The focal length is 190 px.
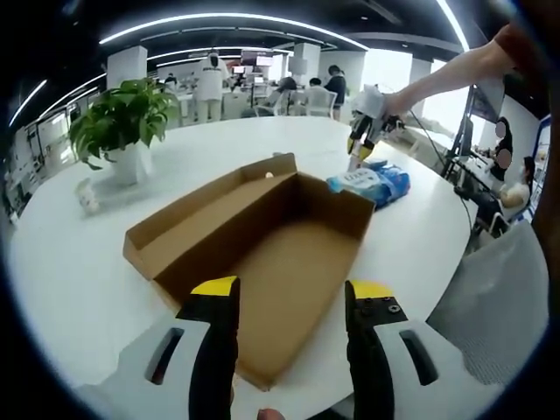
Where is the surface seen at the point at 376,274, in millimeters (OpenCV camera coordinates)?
(151, 121, 272)

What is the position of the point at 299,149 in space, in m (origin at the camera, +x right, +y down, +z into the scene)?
(0.044, -0.200, 0.669)

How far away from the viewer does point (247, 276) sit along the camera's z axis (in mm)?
253

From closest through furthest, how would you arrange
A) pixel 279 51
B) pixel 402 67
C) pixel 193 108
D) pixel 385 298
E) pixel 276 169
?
1. pixel 385 298
2. pixel 276 169
3. pixel 193 108
4. pixel 402 67
5. pixel 279 51

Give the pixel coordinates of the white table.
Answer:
(79, 290)

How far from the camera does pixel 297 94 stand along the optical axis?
330.7 cm

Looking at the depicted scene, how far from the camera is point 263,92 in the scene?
3.17 m

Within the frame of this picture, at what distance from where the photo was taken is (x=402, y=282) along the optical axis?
10.09 inches

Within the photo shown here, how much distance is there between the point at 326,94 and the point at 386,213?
121.03 inches

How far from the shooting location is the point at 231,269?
259mm

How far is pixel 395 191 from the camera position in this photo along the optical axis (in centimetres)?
43.3

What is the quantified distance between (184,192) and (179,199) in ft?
0.38

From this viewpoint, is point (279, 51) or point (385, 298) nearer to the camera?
point (385, 298)

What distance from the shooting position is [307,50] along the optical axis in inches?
187.31

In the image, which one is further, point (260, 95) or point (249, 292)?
point (260, 95)

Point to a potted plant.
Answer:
(122,122)

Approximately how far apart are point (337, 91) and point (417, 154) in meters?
1.86

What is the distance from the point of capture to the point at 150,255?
0.640 ft

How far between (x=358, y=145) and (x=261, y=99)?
3.13 m
